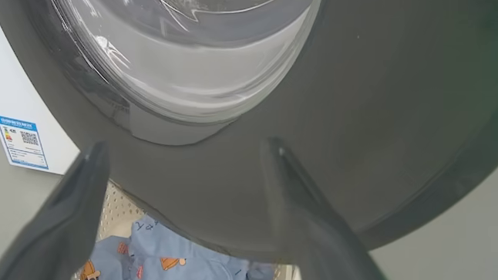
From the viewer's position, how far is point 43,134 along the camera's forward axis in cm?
52.7

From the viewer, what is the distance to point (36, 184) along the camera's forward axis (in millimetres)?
598

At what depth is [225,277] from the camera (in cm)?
43.6

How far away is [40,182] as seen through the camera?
60.1 cm

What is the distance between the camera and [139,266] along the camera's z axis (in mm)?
477

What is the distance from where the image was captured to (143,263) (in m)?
0.464

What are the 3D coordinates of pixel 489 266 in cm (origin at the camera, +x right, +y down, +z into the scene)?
(36.4, 18.9, 65.8)

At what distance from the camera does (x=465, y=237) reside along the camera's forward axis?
689mm

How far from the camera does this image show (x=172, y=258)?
450 mm

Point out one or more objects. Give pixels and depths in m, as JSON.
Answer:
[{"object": "clothes", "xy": [181, 277], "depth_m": 0.445}]
